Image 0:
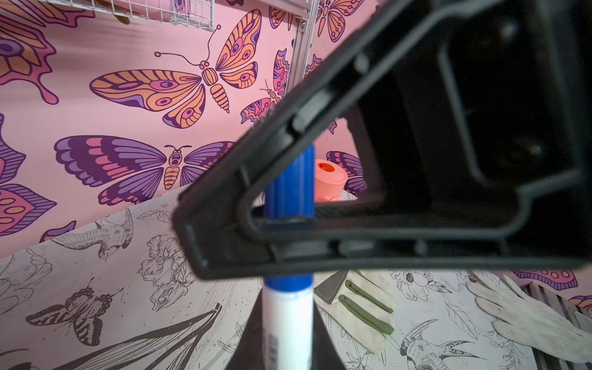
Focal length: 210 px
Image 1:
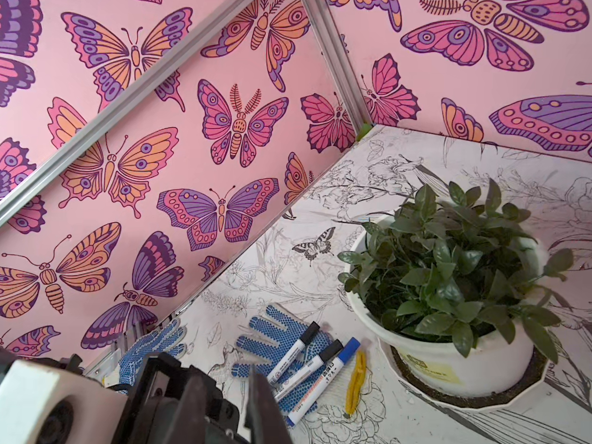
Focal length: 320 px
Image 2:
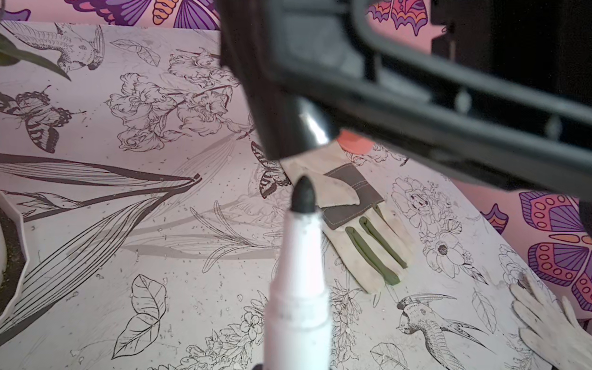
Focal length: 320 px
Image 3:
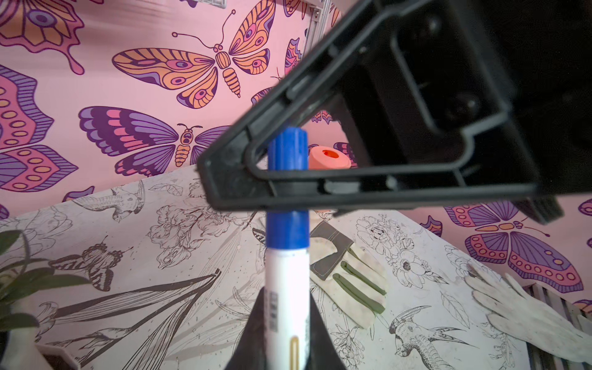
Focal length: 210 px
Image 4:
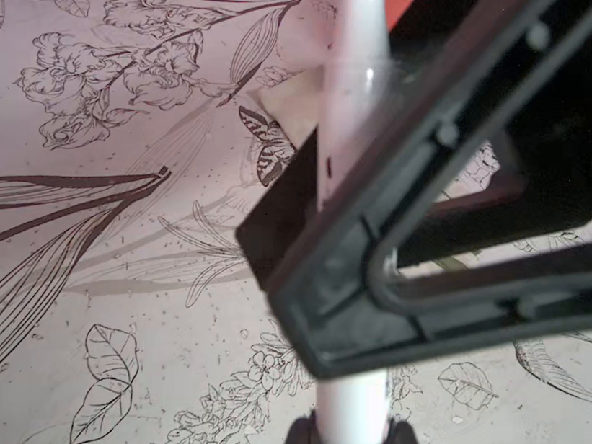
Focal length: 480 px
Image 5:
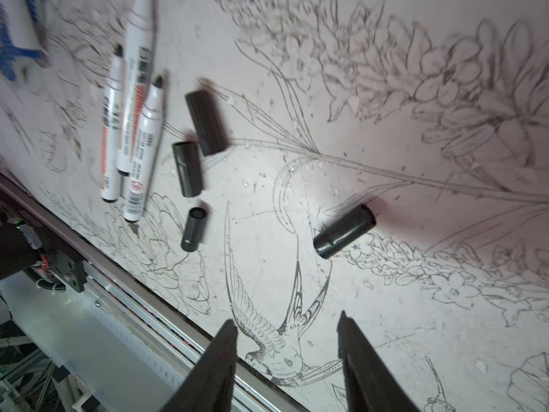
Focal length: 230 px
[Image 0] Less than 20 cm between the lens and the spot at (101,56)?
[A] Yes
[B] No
[B]
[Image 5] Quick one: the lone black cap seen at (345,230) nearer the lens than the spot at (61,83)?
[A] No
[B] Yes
[B]
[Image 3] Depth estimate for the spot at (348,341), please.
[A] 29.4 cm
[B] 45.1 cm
[A]
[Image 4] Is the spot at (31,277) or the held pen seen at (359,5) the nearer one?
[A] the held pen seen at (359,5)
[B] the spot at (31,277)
[A]
